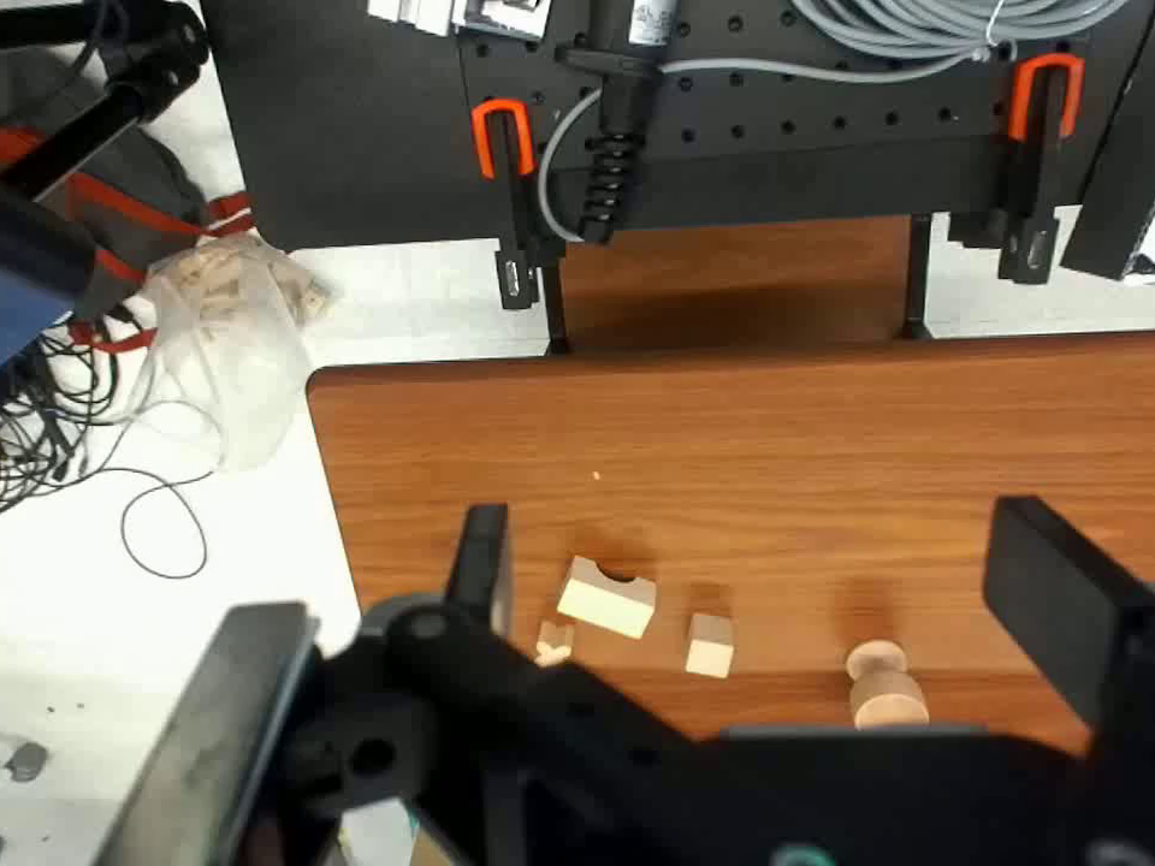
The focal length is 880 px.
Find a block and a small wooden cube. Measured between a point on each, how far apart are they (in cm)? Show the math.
Block: pixel (611, 603), depth: about 59.5 cm
Small wooden cube: pixel (548, 641), depth: about 64.8 cm
Difference across the image: about 6.0 cm
Depth difference = 64.8 - 59.5 = 5.3 cm
Straight-line distance = sqrt(difference across the image^2 + depth difference^2) = sqrt(6.0^2 + 5.3^2) = 8.0 cm
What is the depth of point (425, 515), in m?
0.622
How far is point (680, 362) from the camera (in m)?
0.555
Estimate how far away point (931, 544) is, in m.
0.585
